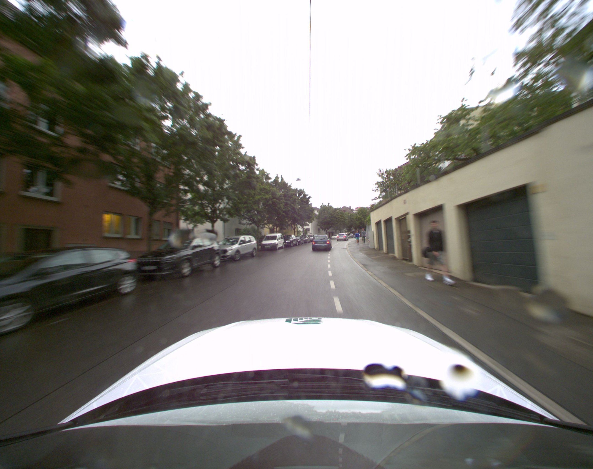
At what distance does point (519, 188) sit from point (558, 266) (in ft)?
5.85

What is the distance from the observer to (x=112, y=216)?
12.9m

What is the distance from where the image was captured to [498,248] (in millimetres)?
5523

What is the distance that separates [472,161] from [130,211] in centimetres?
1727

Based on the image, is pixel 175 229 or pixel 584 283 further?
pixel 175 229

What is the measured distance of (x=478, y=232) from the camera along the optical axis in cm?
621

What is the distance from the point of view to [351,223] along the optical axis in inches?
3063

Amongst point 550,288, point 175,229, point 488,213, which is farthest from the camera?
point 175,229

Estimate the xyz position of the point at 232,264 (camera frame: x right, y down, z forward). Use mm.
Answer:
(-3821, 1714, 12384)

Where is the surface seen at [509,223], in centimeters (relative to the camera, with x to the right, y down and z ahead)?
(482, -21, 512)

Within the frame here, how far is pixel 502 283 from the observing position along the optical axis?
5424mm

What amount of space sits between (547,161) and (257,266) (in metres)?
9.56

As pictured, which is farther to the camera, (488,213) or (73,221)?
(73,221)

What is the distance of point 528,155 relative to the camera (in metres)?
4.33

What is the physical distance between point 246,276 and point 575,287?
26.3 feet

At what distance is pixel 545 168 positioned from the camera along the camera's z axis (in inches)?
157

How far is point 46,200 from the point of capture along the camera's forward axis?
383 inches

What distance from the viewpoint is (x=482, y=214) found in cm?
593

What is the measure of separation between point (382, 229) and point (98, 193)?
17.3 meters

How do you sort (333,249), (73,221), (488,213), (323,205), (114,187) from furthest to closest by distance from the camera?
(323,205) > (333,249) > (114,187) > (73,221) > (488,213)

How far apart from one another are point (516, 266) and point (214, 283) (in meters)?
8.01

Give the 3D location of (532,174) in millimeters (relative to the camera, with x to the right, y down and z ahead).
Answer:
(4487, -1116, 4304)

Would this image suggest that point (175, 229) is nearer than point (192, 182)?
No
